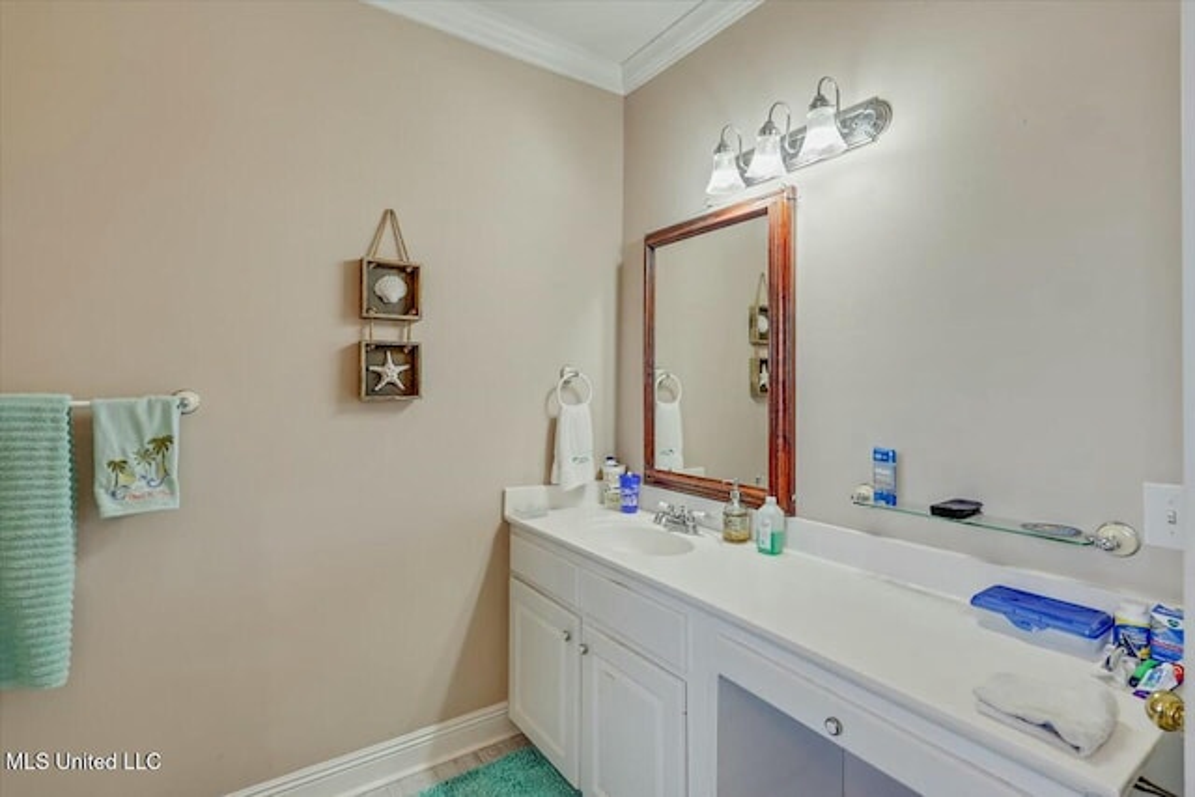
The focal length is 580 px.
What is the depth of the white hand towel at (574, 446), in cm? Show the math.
Opposite edges: (574, 403), (573, 489)
Real size ≈ 33.0 cm
Apparent size = √((574 − 573)² + (489 − 403)²) = 86 px
Distance from the camera = focal length × real size / apparent size = 580 × 33.0 / 86 = 222.6 cm
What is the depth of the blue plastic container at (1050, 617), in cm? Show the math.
Opposite edges: (969, 603), (1111, 639)
Real size ≈ 28.5 cm
Apparent size = √((1111 − 969)² + (639 − 603)²) = 146 px
Distance from the camera = focal length × real size / apparent size = 580 × 28.5 / 146 = 113.2 cm
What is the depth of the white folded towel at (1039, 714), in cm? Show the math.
Opposite edges: (985, 679), (1112, 735)
Real size ≈ 20.2 cm
Apparent size = √((1112 − 985)² + (735 − 679)²) = 139 px
Distance from the camera = focal length × real size / apparent size = 580 × 20.2 / 139 = 84.3 cm
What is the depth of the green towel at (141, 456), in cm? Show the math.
Opposite edges: (135, 397), (135, 514)
Real size ≈ 29.6 cm
Apparent size = 514 − 397 = 117 px
Distance from the camera = focal length × real size / apparent size = 580 × 29.6 / 117 = 146.7 cm
